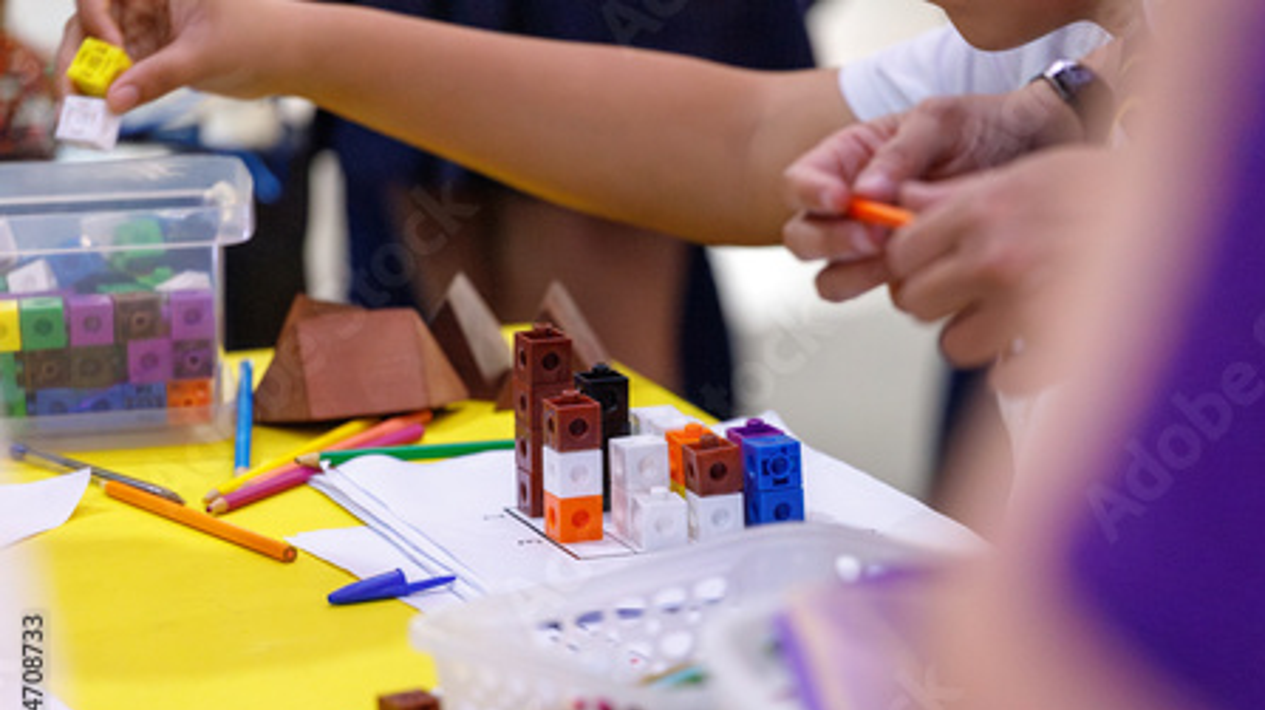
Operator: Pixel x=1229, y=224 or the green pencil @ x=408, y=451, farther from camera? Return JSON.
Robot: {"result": "green pencil @ x=408, y=451"}
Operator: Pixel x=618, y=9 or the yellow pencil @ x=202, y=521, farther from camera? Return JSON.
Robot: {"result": "pixel x=618, y=9"}
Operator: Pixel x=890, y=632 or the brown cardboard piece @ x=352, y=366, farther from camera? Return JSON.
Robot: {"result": "brown cardboard piece @ x=352, y=366"}
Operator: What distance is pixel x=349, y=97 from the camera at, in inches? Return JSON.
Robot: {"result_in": 61}
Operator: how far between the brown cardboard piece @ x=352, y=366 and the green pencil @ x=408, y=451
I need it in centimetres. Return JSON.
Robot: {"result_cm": 9}
